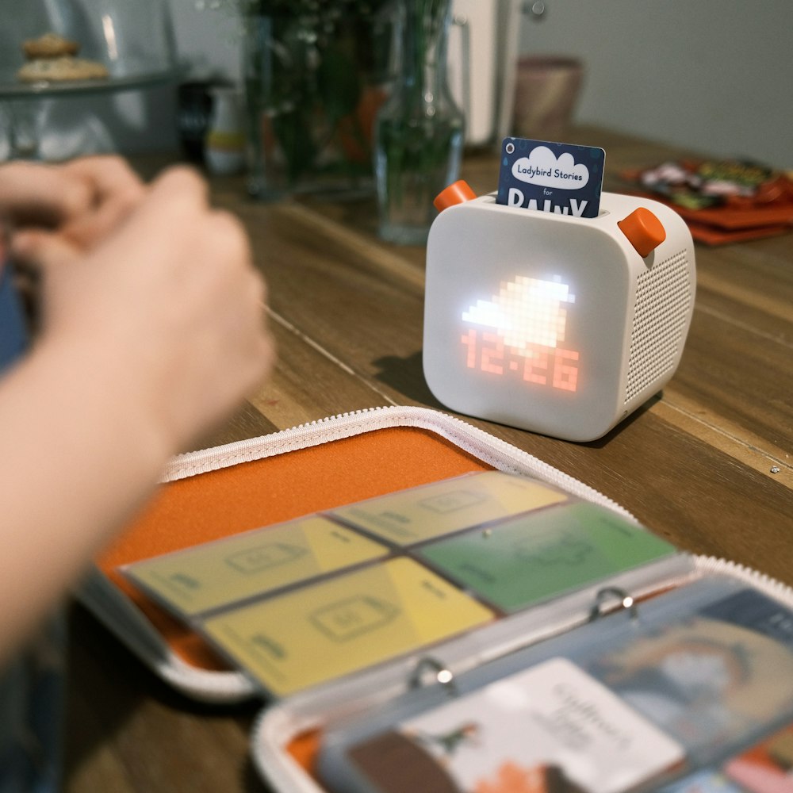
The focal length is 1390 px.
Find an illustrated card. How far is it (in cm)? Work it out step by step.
Pixel: (343, 624)
Opposite edges: (222, 650), (474, 600)
Size in the image = √((474 - 222)² + (650 - 600)²) = 257 px
True size ≈ 8.6 cm
Distance = focal length × true size / size in the image = 1390 × 8.6 / 257 = 46.5 cm
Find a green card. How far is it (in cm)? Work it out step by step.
Pixel: (545, 554)
Opposite edges: (417, 554), (672, 545)
Size in the image = √((672 - 417)² + (554 - 545)²) = 255 px
True size ≈ 9.1 cm
Distance = focal length × true size / size in the image = 1390 × 9.1 / 255 = 49.6 cm
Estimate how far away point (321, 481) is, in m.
0.550
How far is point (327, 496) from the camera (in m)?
0.541
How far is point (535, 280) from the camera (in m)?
0.584
